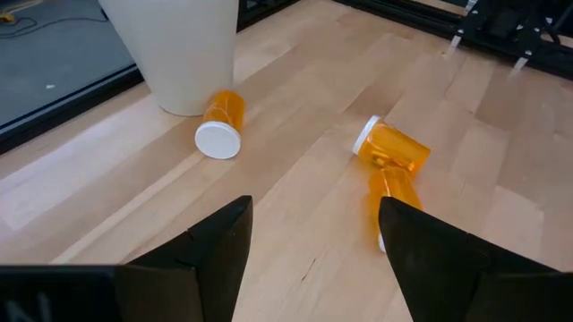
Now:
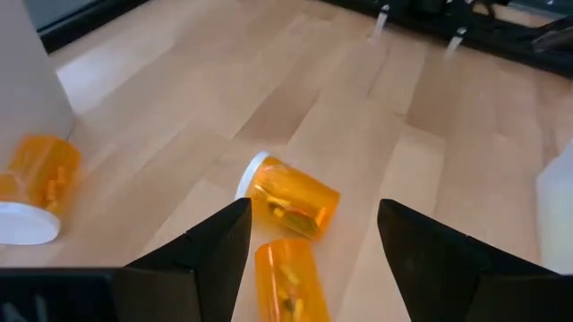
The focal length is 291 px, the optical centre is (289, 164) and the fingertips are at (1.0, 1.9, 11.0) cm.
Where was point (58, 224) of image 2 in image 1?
[240, 145]
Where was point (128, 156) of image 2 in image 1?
[270, 115]
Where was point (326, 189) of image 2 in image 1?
[420, 145]
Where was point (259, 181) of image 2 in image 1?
[370, 136]
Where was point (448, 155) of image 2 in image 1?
[512, 144]
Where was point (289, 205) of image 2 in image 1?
[388, 157]
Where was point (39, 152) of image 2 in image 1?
[230, 99]
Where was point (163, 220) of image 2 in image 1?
[297, 158]
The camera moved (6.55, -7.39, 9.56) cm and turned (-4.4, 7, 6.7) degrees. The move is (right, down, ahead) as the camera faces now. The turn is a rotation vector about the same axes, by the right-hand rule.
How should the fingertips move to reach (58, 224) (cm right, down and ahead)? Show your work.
Match in image 1: (240, 145)
Lens distortion: small
Corrected for the turn = (240, 145) rotated by (4.4, -7, -6.7) degrees = (199, 130)
Parallax in x = 199 − 58 = 141 px
Pixels from centre = 199 − 289 = -90 px
Depth = (focal length × move right − pixels from centre × move ahead) ÷ parallax = (291 × 6.55 − (-90) × 9.56) ÷ 141 = (1906.05 − (-860.4)) ÷ 141 = 2766.45 ÷ 141 = 19.6 cm
Right of the camera ≈ -15.8 cm
Down from the camera ≈ 4.1 cm
From the fingertips = (right, down, depth) − fingertips = (-15.8, 4.1, 19.6) − (1.0, 1.9, 11.0) = (-16.8, 2.2, 8.6) cm
Is that point where the fingertips would close? no
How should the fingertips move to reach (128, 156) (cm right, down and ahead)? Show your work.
Match in image 1: (270, 115)
Lens distortion: small
Corrected for the turn = (270, 115) rotated by (4.4, -7, -6.7) degrees = (226, 95)
Parallax in x = 226 − 128 = 98 px
Pixels from centre = 226 − 289 = -63 px
Depth = (focal length × move right − pixels from centre × move ahead) ÷ parallax = (291 × 6.55 − (-63) × 9.56) ÷ 98 = (1906.05 − (-602.28)) ÷ 98 = 2508.33 ÷ 98 = 25.6 cm
Right of the camera = (x − centre x) × depth ÷ focal length = (128 − 289) × 25.6 ÷ 291 = -14.2 cm
Down from the camera = (y − centre y) × depth ÷ focal length = (156 − 164) × 25.6 ÷ 291 = -0.7 cm
From the fingertips = (right, down, depth) − fingertips = (-14.2, -0.7, 25.6) − (1.0, 1.9, 11.0) = (-15.2, -2.6, 14.6) cm
Is that point where the fingertips would close? no
